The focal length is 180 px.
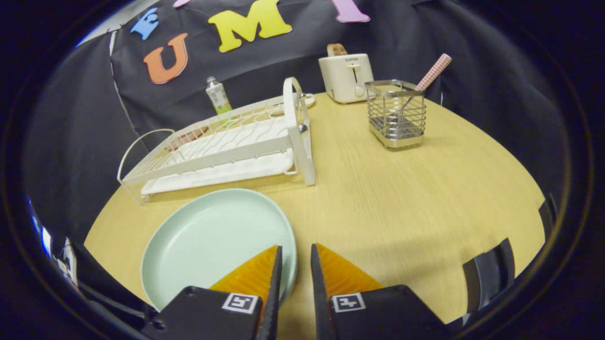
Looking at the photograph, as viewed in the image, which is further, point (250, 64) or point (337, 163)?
point (250, 64)

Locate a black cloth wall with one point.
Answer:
(418, 40)

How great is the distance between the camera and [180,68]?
2.020ft

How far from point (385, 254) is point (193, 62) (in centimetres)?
103.7

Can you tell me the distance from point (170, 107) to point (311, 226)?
1.02 metres

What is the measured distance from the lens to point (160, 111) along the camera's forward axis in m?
0.74

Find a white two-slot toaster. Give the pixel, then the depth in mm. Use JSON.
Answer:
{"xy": [346, 77], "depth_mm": 428}

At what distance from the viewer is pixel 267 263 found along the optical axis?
10.7cm

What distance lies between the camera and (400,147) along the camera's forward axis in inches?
10.44

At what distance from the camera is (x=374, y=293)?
0.198ft

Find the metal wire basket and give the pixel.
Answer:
(396, 113)

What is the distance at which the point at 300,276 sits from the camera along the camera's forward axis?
136 mm

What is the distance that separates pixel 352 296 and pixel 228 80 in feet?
3.00

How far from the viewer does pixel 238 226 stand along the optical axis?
0.644 ft

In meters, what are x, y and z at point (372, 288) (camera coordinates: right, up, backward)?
(0.039, -0.073, -0.073)

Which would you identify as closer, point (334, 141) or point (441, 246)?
point (441, 246)

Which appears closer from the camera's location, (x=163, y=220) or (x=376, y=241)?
(x=376, y=241)

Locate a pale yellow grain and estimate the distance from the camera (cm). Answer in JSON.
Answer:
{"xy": [384, 205], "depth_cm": 18.4}

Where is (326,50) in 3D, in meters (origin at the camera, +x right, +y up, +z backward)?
(0.106, 0.597, -0.622)

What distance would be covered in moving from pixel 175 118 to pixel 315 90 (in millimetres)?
754

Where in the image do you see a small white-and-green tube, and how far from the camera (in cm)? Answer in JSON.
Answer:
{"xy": [218, 96], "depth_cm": 52.8}

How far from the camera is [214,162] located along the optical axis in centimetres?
21.3

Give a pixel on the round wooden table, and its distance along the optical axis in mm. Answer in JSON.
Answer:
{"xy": [413, 205], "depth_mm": 172}
